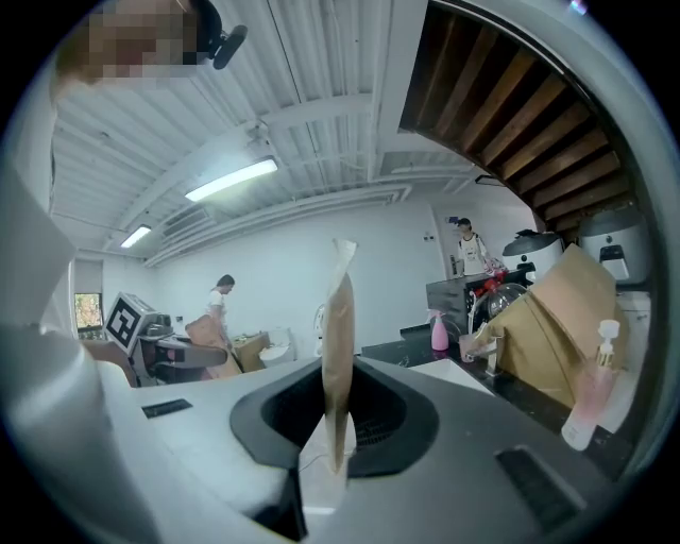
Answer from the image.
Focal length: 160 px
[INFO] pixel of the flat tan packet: [338, 350]
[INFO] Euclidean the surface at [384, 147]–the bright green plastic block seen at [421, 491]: not in the image
